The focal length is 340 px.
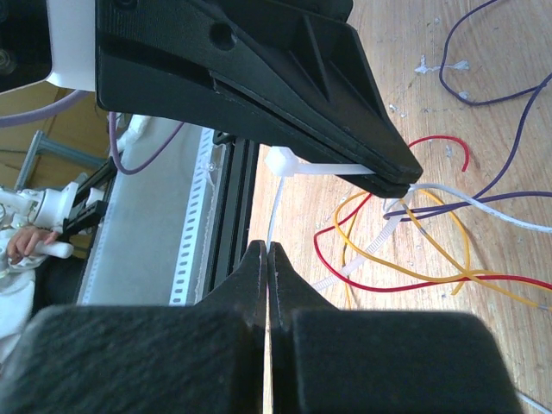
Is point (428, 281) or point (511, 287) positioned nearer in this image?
point (511, 287)

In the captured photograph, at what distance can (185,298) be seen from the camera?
1.233 feet

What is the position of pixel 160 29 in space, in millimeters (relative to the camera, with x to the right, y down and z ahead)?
(-36, -56, 104)

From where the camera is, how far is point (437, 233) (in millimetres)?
202

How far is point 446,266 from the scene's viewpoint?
193 mm

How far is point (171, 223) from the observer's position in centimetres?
47.4

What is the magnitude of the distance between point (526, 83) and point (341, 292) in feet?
0.56

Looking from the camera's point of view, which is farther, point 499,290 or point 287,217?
point 287,217

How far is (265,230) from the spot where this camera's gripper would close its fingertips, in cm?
17.5

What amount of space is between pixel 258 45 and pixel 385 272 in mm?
163

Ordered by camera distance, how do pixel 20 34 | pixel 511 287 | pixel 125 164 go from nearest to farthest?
pixel 20 34
pixel 511 287
pixel 125 164

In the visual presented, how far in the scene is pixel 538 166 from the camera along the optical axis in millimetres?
174

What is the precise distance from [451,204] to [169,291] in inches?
13.27

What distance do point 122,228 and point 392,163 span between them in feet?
2.00

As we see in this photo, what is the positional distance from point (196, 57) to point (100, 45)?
0.099ft

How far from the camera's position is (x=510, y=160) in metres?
0.18

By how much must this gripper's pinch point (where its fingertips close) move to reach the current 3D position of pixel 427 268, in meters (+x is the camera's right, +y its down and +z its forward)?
(0.094, 0.017, 0.051)

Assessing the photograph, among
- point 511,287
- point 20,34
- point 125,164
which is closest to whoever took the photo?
point 20,34

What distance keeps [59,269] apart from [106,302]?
0.42 m

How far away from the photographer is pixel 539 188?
0.561 ft

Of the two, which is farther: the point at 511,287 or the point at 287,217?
the point at 287,217

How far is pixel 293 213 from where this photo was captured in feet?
0.99

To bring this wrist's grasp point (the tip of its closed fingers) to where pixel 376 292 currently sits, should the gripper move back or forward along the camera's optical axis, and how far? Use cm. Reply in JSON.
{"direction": "forward", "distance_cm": 7.0}

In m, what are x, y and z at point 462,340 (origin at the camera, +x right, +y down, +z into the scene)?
(0.018, 0.013, 0.032)

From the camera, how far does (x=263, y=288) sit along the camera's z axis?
92 mm

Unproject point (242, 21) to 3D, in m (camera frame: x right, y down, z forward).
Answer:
(-0.012, -0.063, 0.113)

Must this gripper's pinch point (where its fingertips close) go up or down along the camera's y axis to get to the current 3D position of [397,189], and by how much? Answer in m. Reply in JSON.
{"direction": "up", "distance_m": 0.025}
